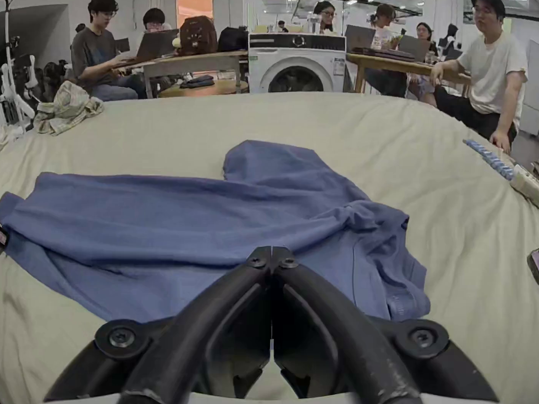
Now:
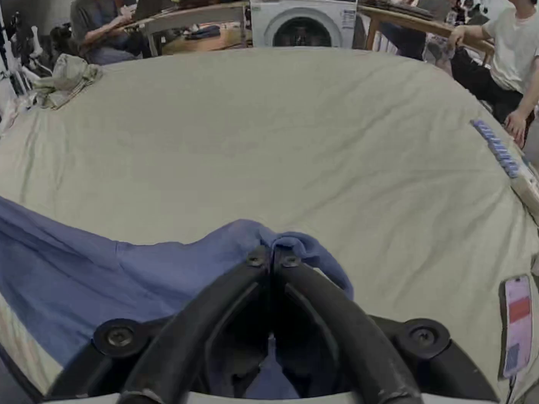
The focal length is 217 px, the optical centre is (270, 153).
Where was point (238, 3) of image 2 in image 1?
[236, 52]
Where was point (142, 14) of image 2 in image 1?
[144, 56]
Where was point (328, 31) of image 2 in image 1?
[320, 78]
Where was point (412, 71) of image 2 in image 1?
[404, 106]
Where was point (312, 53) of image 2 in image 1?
[312, 96]
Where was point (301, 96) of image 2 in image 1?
[313, 130]
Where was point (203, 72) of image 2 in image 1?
[211, 111]
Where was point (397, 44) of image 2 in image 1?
[379, 88]
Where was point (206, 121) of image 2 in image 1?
[227, 150]
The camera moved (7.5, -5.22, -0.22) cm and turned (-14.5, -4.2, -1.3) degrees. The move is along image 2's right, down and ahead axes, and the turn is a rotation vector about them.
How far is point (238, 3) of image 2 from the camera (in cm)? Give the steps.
Same point in image 1: (236, 52)
Lens distortion: too large to triangulate
Depth by eye ≈ 103.0 cm
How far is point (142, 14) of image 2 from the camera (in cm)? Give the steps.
Same point in image 1: (144, 56)
Lens distortion: too large to triangulate
Depth by eye ≈ 105.8 cm
